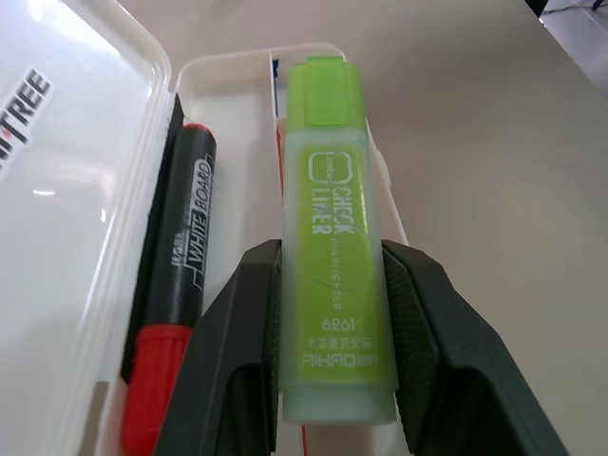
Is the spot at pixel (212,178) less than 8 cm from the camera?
no

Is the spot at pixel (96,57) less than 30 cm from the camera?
yes

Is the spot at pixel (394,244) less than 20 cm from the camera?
yes

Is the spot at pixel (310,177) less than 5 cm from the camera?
no

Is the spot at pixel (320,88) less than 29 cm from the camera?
yes

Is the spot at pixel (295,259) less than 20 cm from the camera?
yes

